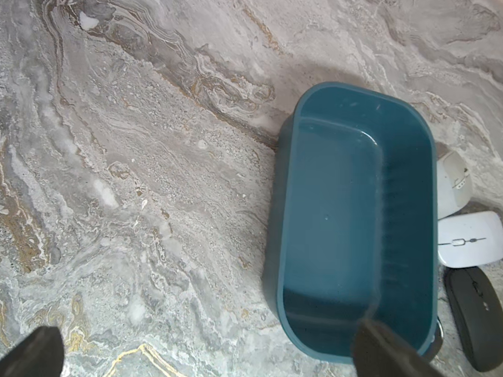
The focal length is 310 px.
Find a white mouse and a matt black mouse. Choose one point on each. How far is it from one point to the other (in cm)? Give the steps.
White mouse: pixel (470, 233), depth ≈ 36.7 cm
Matt black mouse: pixel (476, 308), depth ≈ 35.4 cm
Offset across the image ≈ 7.7 cm
Depth offset = 36.7 − 35.4 = 1.3 cm
Total distance = √(offset across the image² + depth offset²) = √(7.7² + 1.3²) = 7.8 cm
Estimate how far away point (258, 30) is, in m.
0.381
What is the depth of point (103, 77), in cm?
33.3
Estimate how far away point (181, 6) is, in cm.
36.6
